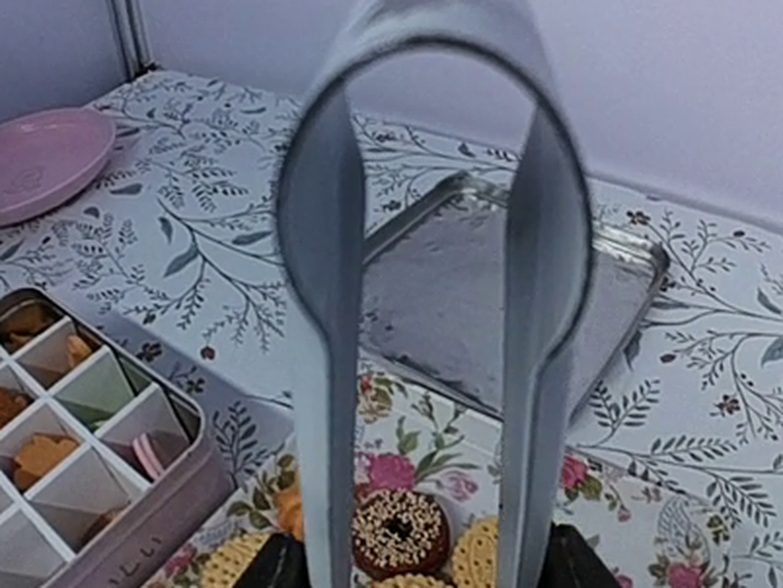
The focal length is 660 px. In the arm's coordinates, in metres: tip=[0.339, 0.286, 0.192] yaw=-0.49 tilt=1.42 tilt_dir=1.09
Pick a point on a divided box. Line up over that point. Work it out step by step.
Divided box: pixel (24, 542)
Where the gripper would land: below the image
Gap right in the image ≈ -0.182 m
Gap up in the image ≈ 0.066 m
Image right, in the arm's axes = (cos(yaw), sin(yaw)) = (cos(-0.49), sin(-0.49)) = (0.882, -0.471)
Image up, in the arm's axes = (-sin(yaw), cos(yaw)) = (0.471, 0.882)
Move = gap right × image right + gap up × image up = -0.182 × (0.882, -0.471) + 0.066 × (0.471, 0.882) = (-0.129, 0.144) m
Target = tip + move = (0.339, 0.286) + (-0.129, 0.144) = (0.210, 0.430) m
Length of the move = √((-0.129)² + 0.144²) = 0.193 m
Lined up before the move (within 0.02 m)? 0.193 ≥ 0.02, so no
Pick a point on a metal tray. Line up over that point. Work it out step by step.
Metal tray: pixel (435, 259)
Where the gripper would land: below the image
Gap right in the image ≈ 0.004 m
Gap up in the image ≈ 0.306 m
Image right, in the arm's axes = (cos(yaw), sin(yaw)) = (cos(-0.49), sin(-0.49)) = (0.882, -0.471)
Image up, in the arm's axes = (-sin(yaw), cos(yaw)) = (0.471, 0.882)
Move = gap right × image right + gap up × image up = 0.004 × (0.882, -0.471) + 0.306 × (0.471, 0.882) = (0.148, 0.268) m
Target = tip + move = (0.339, 0.286) + (0.148, 0.268) = (0.487, 0.554) m
Length of the move = √(0.148² + 0.268²) = 0.306 m
Lined up before the move (within 0.02 m)? 0.306 ≥ 0.02, so no
